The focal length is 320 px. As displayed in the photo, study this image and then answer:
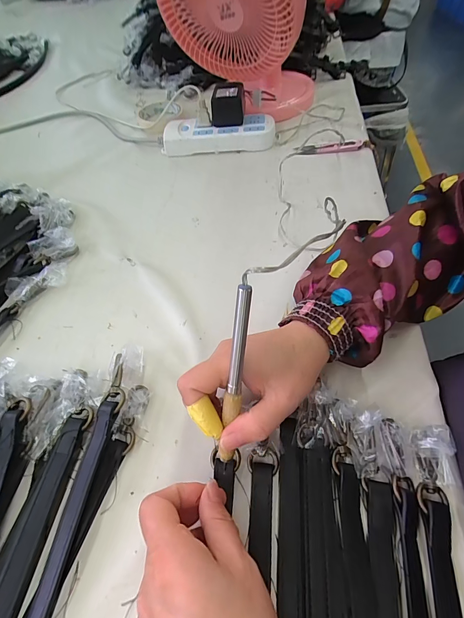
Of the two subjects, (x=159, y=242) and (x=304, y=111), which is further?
(x=304, y=111)

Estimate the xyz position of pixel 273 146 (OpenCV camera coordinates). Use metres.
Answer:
(0.068, -0.271, 0.525)

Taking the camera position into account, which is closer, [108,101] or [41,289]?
[41,289]

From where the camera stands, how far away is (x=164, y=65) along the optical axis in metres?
0.73

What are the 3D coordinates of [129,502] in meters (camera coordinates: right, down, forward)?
(-0.077, 0.146, 0.237)

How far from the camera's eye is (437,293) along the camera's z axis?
28.7 centimetres

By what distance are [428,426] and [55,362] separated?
0.34 metres

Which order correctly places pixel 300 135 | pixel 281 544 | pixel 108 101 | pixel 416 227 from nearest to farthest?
pixel 281 544
pixel 416 227
pixel 300 135
pixel 108 101

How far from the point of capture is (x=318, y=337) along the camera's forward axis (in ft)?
0.79

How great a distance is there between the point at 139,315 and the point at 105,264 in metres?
0.10

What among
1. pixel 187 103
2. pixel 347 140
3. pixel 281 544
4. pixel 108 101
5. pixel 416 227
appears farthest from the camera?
pixel 108 101

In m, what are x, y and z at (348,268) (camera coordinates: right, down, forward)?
(0.093, -0.032, 0.252)

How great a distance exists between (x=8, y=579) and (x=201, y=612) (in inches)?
6.09

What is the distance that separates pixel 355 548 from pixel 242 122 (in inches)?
22.33

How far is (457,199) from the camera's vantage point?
26.3 cm

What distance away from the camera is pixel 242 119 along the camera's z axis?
0.52 m

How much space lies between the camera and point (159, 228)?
0.43 meters

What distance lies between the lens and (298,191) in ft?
1.45

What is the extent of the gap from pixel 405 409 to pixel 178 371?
7.71 inches

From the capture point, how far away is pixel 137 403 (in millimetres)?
270

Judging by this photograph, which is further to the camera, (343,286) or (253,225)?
(253,225)

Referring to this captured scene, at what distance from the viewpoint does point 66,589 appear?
0.21 m

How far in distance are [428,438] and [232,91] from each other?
0.53 meters
